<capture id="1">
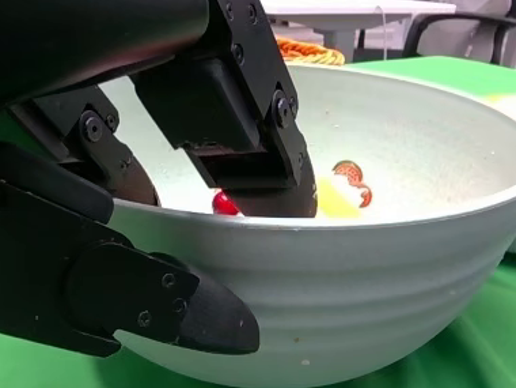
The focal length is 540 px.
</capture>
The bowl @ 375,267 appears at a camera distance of 14.5 cm.
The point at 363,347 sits 16.4 cm from the camera.
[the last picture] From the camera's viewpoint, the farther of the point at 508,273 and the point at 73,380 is the point at 508,273.
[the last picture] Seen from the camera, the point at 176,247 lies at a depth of 14.4 cm.
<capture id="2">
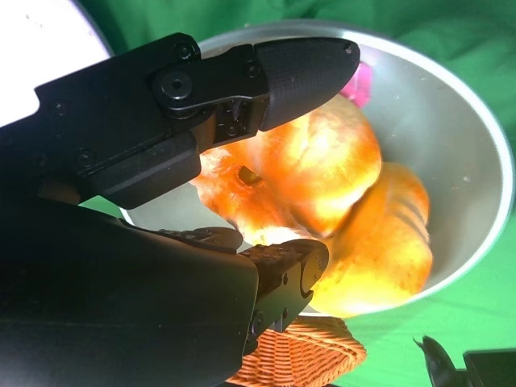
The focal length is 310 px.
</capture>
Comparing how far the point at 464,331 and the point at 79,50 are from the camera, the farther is the point at 464,331.
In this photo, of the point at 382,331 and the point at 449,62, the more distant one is the point at 382,331.
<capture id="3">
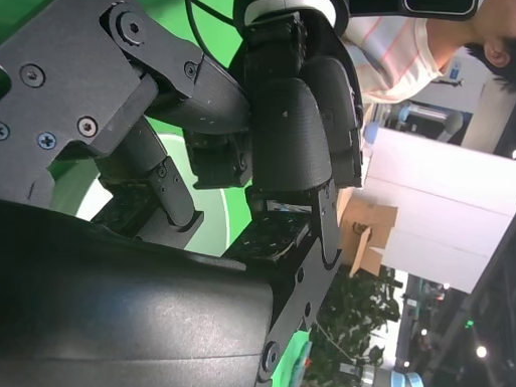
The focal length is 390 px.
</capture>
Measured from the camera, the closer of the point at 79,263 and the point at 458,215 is the point at 79,263.
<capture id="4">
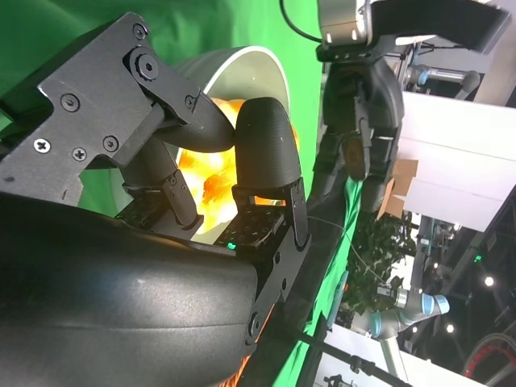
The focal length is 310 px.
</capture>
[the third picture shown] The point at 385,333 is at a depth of 451.5 cm.
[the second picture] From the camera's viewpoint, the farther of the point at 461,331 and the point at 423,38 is the point at 461,331.
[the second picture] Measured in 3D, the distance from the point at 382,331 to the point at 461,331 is 8.8 cm.
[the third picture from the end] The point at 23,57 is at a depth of 22.7 cm.
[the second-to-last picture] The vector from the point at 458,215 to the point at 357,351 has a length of 254.1 cm.
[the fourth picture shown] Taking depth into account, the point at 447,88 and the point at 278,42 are 263.6 cm apart.
